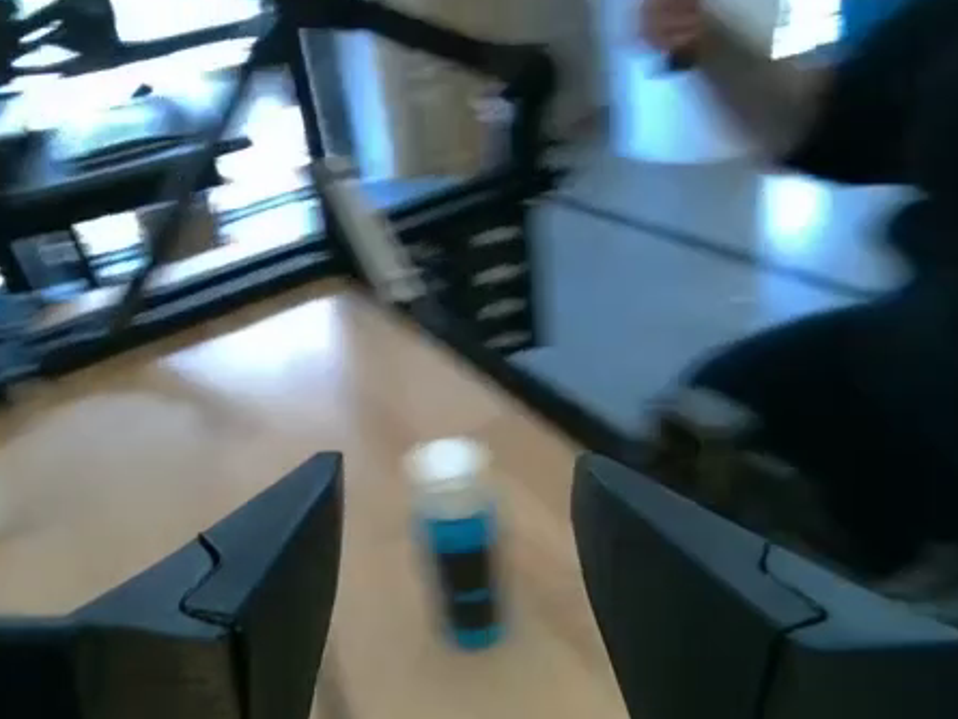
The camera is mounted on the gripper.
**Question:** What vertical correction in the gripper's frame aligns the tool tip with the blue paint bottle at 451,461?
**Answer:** 76 mm down

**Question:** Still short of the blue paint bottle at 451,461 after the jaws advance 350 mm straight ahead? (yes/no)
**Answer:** No

